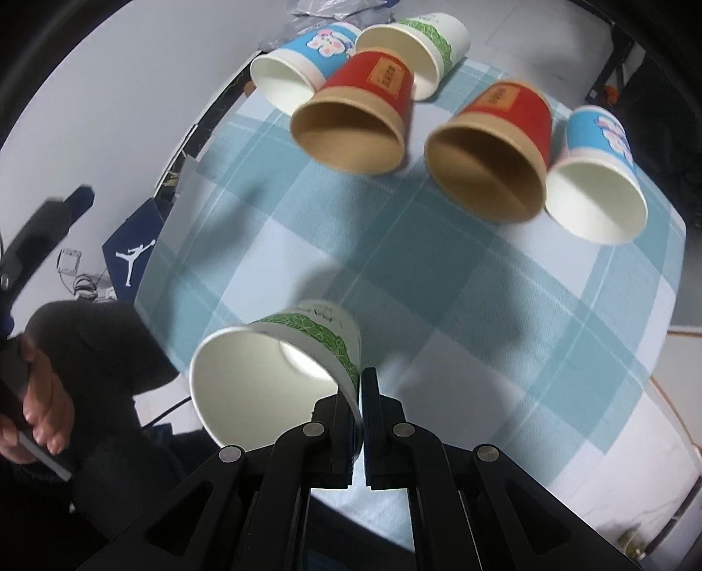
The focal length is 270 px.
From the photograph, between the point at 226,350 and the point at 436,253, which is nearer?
the point at 226,350

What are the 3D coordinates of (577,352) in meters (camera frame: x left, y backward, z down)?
(-0.144, -0.133, 0.031)

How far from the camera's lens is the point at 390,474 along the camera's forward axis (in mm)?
61

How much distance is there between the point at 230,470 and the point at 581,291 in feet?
0.672

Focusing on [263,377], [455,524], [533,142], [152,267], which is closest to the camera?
[455,524]

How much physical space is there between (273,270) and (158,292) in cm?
13.8

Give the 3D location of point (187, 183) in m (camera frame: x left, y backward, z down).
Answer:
(0.169, -0.208, -0.120)

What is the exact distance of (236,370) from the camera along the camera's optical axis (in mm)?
117

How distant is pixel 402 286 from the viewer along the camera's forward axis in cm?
16.3

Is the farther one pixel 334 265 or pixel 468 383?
pixel 334 265

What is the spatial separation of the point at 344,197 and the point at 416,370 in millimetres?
122

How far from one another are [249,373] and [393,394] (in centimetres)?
8.7

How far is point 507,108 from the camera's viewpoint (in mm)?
94

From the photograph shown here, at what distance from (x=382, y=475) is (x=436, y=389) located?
0.341 ft

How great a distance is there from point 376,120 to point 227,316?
0.183 metres

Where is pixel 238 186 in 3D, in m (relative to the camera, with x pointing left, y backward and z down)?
(0.099, -0.193, -0.098)

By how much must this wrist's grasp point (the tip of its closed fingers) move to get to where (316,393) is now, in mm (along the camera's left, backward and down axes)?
(25, -19, 14)

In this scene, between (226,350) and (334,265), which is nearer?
(226,350)

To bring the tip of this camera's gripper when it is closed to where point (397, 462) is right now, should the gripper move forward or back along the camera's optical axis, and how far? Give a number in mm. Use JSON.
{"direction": "back", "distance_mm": 63}

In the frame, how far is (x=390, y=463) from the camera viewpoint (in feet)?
0.215

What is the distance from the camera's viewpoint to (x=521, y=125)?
91 millimetres

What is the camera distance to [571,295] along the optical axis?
137 millimetres

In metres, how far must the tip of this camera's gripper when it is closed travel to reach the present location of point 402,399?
0.046

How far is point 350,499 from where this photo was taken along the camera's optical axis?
164 millimetres

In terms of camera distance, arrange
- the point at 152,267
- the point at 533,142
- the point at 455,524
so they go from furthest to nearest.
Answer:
the point at 152,267, the point at 533,142, the point at 455,524

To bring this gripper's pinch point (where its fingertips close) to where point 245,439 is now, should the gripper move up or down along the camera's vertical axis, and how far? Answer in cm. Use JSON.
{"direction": "down", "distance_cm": 2.6}

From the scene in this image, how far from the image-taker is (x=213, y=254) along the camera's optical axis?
19.5 centimetres
